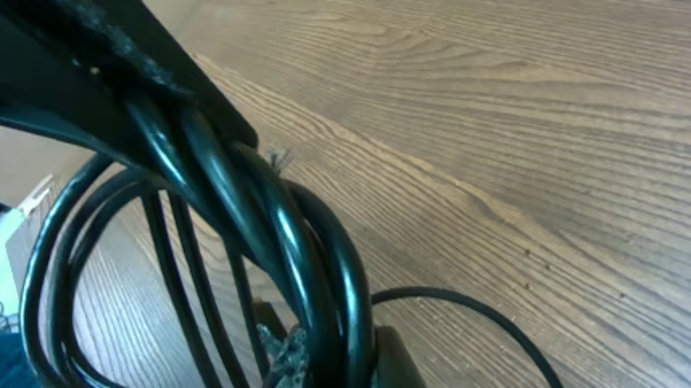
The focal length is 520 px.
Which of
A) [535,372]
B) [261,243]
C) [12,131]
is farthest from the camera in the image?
[12,131]

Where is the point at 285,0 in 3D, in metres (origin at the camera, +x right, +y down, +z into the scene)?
(-0.085, -0.277, 0.735)

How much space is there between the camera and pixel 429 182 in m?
0.433

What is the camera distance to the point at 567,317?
32.4 cm

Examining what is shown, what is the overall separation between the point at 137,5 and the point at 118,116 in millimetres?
20

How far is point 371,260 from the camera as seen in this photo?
1.413 feet

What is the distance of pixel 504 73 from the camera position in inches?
17.40

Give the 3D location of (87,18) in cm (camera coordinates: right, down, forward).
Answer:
(-4.4, -3.0, 8.8)

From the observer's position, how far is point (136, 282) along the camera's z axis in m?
0.610

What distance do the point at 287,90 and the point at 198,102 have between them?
1.746 ft

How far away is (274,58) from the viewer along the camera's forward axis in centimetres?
67.3

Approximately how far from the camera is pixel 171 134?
0.094 m

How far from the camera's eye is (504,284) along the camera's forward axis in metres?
0.357

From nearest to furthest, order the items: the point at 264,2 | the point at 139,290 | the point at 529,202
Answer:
the point at 529,202
the point at 139,290
the point at 264,2

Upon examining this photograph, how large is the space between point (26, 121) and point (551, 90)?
0.380 metres

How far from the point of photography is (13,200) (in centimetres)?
87.8

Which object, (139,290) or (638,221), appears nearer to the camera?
(638,221)

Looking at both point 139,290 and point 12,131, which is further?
point 12,131

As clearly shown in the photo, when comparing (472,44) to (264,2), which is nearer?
(472,44)

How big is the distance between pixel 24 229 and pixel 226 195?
0.930 meters

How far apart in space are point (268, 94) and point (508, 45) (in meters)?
0.303

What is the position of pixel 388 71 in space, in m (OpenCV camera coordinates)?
(0.045, -0.126, 0.531)

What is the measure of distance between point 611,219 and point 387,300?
16.9 cm
